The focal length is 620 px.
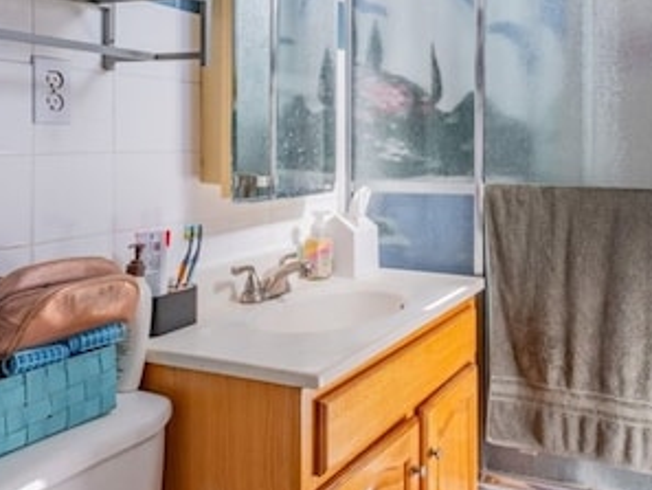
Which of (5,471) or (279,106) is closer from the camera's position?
(5,471)

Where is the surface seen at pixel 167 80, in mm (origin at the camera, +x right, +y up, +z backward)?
(-330, 363, -1411)

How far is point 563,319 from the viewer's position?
160 centimetres

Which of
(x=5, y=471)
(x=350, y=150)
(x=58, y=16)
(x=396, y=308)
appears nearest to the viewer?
(x=5, y=471)

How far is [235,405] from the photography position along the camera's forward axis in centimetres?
116

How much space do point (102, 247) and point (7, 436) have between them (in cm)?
40

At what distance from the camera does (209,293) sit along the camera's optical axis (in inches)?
60.9

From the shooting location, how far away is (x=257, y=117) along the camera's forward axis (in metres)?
1.55

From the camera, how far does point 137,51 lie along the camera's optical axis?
1300 millimetres

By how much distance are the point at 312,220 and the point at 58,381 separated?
90 cm

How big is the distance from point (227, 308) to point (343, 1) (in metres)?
1.00

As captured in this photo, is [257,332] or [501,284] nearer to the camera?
[257,332]

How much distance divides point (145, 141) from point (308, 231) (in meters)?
0.59

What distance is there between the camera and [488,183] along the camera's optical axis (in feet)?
5.63

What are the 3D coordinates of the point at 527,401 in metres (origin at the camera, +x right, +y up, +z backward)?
(0.56, -0.43, -1.70)

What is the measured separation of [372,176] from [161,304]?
2.68 feet

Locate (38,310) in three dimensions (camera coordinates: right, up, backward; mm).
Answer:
(-411, -88, -1055)

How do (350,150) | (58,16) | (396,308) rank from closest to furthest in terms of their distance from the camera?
1. (58,16)
2. (396,308)
3. (350,150)

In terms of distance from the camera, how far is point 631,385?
1526 millimetres

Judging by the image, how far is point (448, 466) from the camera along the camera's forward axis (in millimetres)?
1607

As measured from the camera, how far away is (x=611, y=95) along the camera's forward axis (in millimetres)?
1494

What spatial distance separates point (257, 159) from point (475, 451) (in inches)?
38.9

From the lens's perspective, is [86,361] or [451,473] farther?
[451,473]
